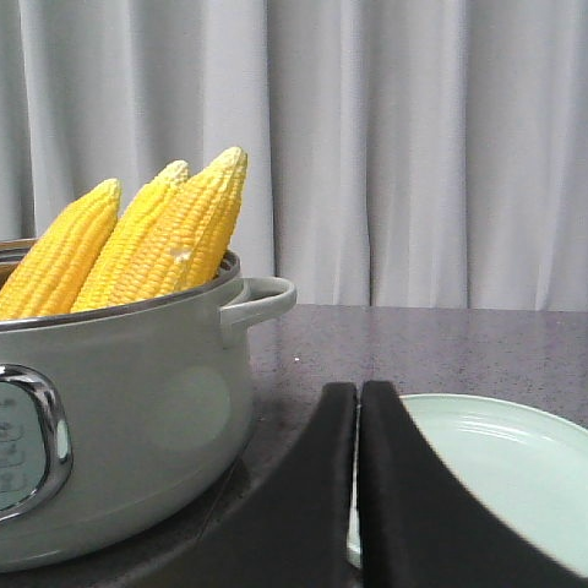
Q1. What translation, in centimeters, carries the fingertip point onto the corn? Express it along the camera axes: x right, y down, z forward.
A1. -21.0, -2.2, 28.4

